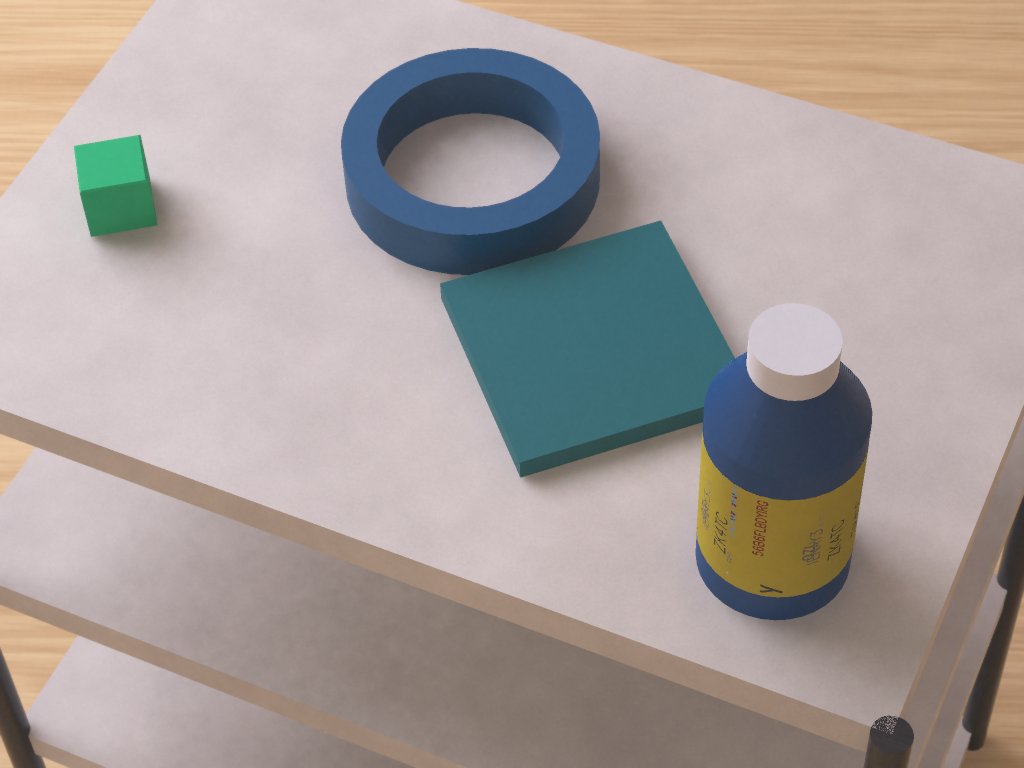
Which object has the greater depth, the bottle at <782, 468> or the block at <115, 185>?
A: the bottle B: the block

B

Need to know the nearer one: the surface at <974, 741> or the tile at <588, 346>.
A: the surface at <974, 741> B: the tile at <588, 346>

B

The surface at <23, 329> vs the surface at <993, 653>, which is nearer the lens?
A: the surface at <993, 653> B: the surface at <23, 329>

B

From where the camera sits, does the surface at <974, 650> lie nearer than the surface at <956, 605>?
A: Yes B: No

B

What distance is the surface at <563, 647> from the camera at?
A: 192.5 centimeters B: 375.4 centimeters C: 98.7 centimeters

C

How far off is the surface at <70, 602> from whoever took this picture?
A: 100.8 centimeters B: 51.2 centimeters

A

